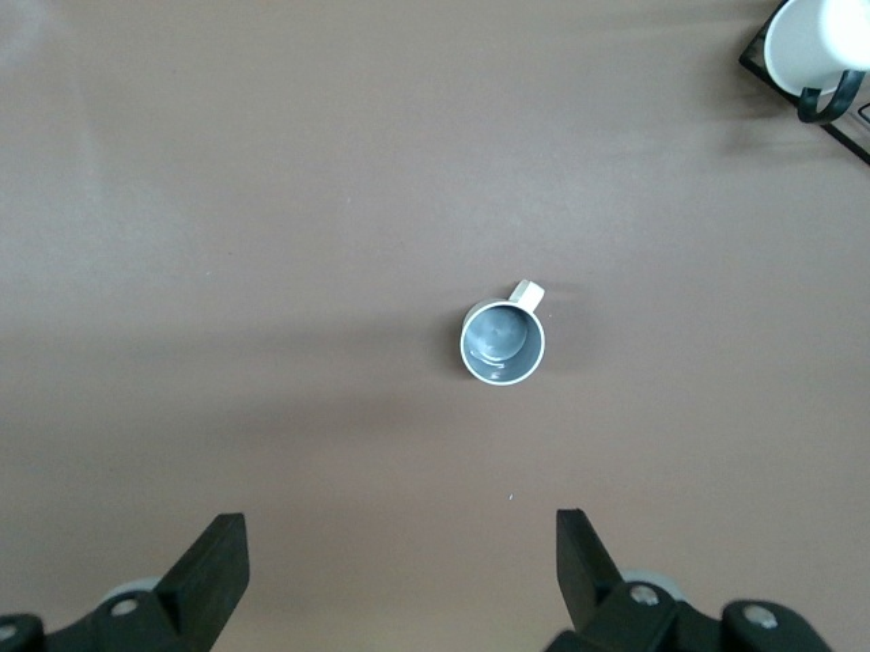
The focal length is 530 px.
From the hand's current position, the cup located at (503, 332) is to the right.
The forward distance from the fingertips along the gripper's pointing direction to the cup located at (503, 332) is 43.9cm.
